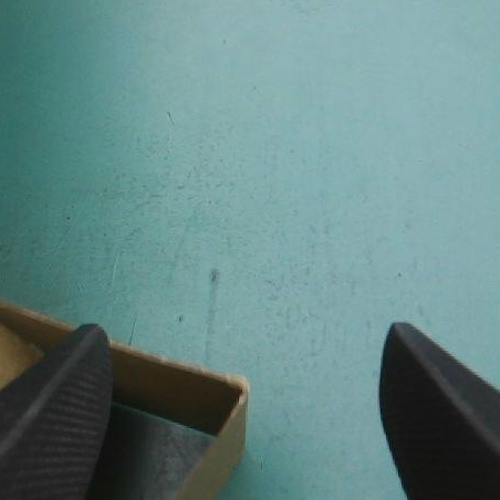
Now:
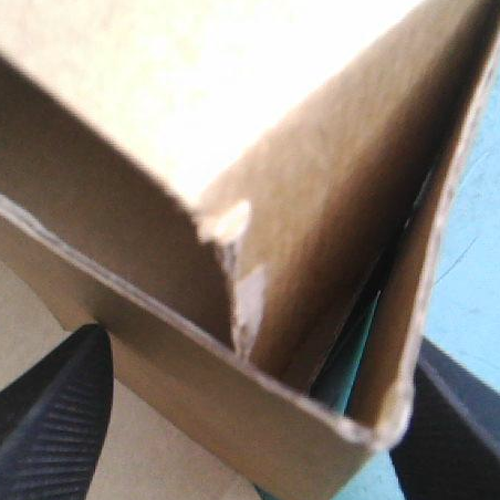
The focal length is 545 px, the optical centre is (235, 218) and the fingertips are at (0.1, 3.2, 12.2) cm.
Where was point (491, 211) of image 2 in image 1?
[138, 294]
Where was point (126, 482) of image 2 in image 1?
out of view
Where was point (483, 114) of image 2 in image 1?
[106, 223]
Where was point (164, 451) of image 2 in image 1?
out of view
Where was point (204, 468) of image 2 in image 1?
out of view
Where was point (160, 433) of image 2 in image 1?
out of view
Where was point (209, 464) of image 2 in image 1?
out of view
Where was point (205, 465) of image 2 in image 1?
out of view
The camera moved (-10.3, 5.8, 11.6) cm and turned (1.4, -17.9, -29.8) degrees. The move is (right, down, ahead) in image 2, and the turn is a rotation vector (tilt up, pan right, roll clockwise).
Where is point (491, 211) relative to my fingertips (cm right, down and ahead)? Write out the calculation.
Same point in image 1: (138, 294)
Lens distortion: small
Corrected for the turn = (138, 294) rotated by (-1.4, 17.9, 29.8) degrees = (274, 291)
Shift in x = 274 - 491 = -217 px
Pixels from centre = 274 - 235 = 39 px
Depth = (focal length * move right - pixels from centre * move ahead) / shift = (545 * (-10.3) - 39 * 11.6) / (-217) = (-5613.5 - 452.4) / (-217) = -6065.9 / (-217) = 28.0 cm
Right of the camera = (x - centre x) * depth / focal length = (491 - 235) * 28.0 / 545 = 13.2 cm
Down from the camera = (y - centre y) * depth / focal length = (211 - 218) * 28.0 / 545 = -0.4 cm
From the fingertips = (right, down, depth) - fingertips = (13.2, -0.4, 28.0) - (0.1, 3.2, 12.2) = (13.1, -3.6, 15.8) cm
If I closed now, would that point be between the fingertips? no
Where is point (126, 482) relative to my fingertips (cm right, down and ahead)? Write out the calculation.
Same point in image 1: out of view, so can't triangulate
Depth by eye ≈ 22.4 cm
Right of the camera ≈ -4.4 cm
Down from the camera ≈ 10.7 cm
From the fingertips = (right, down, depth) - fingertips = (-4.4, 10.7, 22.4) - (0.1, 3.2, 12.2) = (-4.5, 7.5, 10.2) cm
If I closed now, would that point be between the fingertips? no
